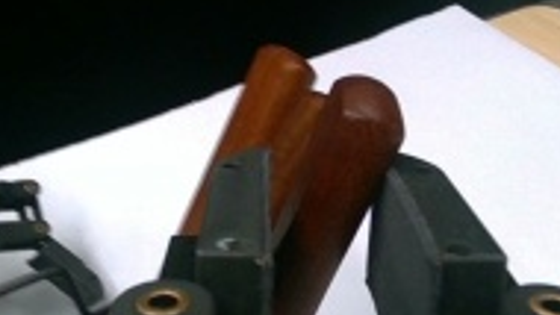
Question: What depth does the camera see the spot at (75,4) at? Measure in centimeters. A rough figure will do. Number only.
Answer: 95

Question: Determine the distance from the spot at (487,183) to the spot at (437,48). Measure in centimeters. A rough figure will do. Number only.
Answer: 15

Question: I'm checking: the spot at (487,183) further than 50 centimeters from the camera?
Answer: no

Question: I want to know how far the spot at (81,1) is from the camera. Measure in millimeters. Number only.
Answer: 947

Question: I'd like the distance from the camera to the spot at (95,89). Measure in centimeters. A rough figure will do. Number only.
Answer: 104

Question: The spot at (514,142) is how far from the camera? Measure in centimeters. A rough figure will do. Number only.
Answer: 41

